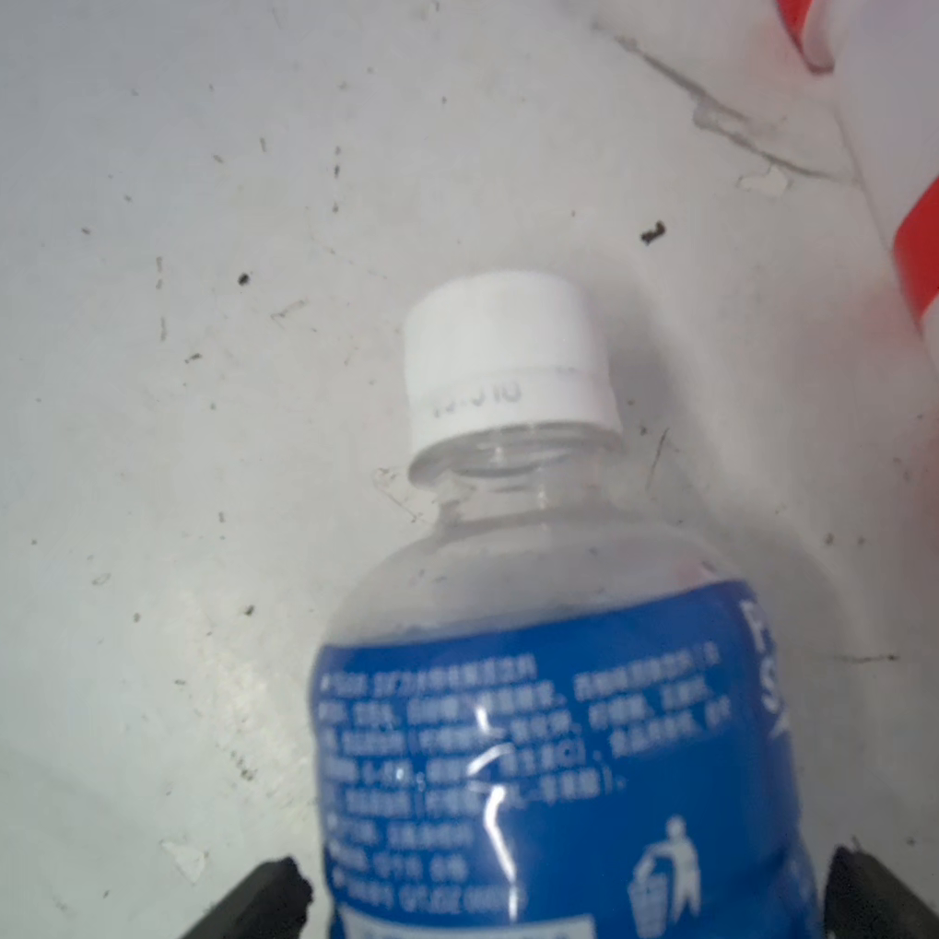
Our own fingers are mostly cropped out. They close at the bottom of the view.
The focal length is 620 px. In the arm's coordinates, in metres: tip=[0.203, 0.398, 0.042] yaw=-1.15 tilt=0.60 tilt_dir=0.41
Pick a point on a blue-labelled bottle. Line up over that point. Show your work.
Blue-labelled bottle: at (578, 923)
Spot straight below the gripper: (561, 893)
Offset right in the picture ≈ 0.001 m
Offset up in the picture ≈ 0.012 m (measured parallel to the ground, though from here the point appears below the landing spot)
Picture right, in the arm's axes = (cos(yaw), sin(yaw)) = (cos(-1.15), sin(-1.15)) = (0.408, -0.913)
Picture up, in the arm's axes = (-sin(yaw), cos(yaw)) = (0.913, 0.408)
Move = offset right × picture right + offset up × picture up = 0.001 × (0.408, -0.913) + 0.012 × (0.913, 0.408) = (0.011, 0.004) m
Goal = tip + move = (0.203, 0.398) + (0.011, 0.004) = (0.214, 0.402) m
Distance to move = √(0.011² + 0.004²) = 0.012 m
Already lined up (within 0.02 m)? 0.012 < 0.02, so yes
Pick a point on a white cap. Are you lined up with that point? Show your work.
White cap: at (504, 347)
Spot straight below the gripper: (561, 893)
Offset right in the picture ≈ -0.008 m
Offset up in the picture ≈ 0.069 m
Picture right, in the arm's axes = (cos(yaw), sin(yaw)) = (cos(-1.15), sin(-1.15)) = (0.408, -0.913)
Picture up, in the arm's axes = (-sin(yaw), cos(yaw)) = (0.913, 0.408)
Move = offset right × picture right + offset up × picture up = -0.008 × (0.408, -0.913) + 0.069 × (0.913, 0.408) = (0.060, 0.035) m
Goal = tip + move = (0.203, 0.398) + (0.060, 0.035) = (0.263, 0.433) m
Distance to move = √(0.060² + 0.035²) = 0.069 m
Lined up (within 0.02 m)? 0.069 ≥ 0.02, so no
